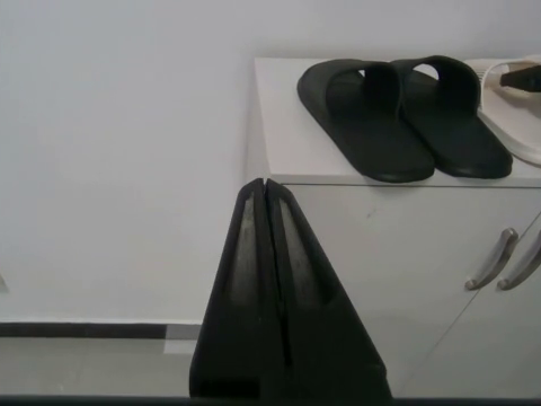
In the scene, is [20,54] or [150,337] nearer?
[20,54]

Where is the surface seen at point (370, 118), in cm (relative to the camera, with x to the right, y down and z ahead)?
(8.3, -7.1, 32.1)

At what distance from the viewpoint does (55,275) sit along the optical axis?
0.677 meters

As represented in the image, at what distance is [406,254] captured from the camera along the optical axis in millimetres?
343

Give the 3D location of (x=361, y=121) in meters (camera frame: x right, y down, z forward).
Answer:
(0.074, -0.068, 0.316)

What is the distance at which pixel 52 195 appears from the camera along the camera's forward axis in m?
0.560

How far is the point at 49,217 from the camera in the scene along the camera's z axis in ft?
1.924

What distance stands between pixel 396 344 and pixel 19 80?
1.917 ft

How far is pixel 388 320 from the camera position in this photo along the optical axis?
41.9 centimetres

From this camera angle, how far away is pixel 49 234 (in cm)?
60.9

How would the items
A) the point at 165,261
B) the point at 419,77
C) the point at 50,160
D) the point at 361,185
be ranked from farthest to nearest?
1. the point at 165,261
2. the point at 50,160
3. the point at 419,77
4. the point at 361,185

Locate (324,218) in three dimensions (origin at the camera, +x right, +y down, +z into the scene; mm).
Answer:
(41, 12, 297)

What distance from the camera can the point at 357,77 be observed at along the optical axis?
14.97 inches

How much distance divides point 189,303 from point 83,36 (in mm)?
551

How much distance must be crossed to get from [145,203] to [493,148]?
47.7cm

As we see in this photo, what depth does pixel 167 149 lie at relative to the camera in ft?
1.754

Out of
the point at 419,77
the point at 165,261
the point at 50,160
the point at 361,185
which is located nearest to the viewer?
the point at 361,185

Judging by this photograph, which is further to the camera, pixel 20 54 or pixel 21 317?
pixel 21 317

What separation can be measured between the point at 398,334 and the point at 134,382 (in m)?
0.603

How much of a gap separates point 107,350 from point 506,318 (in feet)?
2.506

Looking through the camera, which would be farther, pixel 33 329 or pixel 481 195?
pixel 33 329

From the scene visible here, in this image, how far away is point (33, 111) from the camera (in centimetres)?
47.4

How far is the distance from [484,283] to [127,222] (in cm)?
51.3
